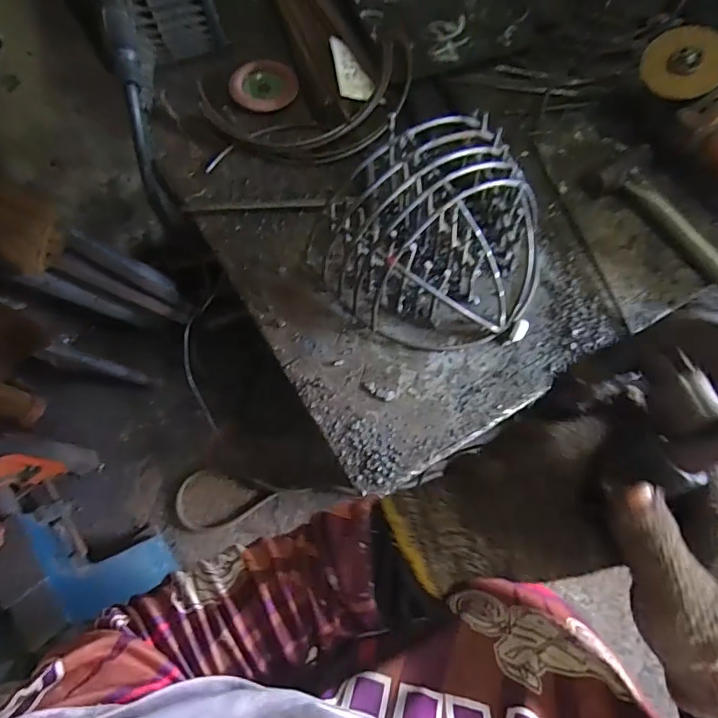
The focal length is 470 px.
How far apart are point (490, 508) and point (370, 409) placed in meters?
0.20

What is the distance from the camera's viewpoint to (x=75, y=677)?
22.5 centimetres

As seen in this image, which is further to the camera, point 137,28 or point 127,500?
point 127,500

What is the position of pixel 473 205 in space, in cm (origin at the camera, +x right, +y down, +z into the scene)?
(12.9, -17.3, 53.1)

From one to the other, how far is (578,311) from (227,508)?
1.11 meters

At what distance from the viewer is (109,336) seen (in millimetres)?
1501

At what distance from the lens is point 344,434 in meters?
0.44

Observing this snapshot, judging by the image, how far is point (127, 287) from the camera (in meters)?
1.26

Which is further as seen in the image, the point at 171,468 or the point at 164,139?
the point at 171,468

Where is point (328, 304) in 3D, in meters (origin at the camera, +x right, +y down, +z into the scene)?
(-0.031, -0.057, 0.492)

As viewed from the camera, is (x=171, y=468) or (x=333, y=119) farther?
(x=171, y=468)

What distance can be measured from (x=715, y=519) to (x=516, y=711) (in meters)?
0.14

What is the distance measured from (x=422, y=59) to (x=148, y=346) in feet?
4.04

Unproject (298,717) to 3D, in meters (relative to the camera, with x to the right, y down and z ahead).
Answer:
(-0.022, 0.130, 0.171)

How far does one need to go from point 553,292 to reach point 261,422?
105.8 cm

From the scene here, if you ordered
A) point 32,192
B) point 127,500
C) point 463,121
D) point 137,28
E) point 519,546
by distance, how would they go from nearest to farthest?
point 519,546 < point 463,121 < point 137,28 < point 32,192 < point 127,500

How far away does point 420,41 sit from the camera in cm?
58.8

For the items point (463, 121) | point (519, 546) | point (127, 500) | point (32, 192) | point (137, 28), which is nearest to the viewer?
point (519, 546)

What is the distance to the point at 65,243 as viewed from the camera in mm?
1079

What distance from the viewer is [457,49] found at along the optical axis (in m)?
0.59

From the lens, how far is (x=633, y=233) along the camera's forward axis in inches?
20.33

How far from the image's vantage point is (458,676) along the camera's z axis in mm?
259

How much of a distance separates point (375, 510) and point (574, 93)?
0.58 metres
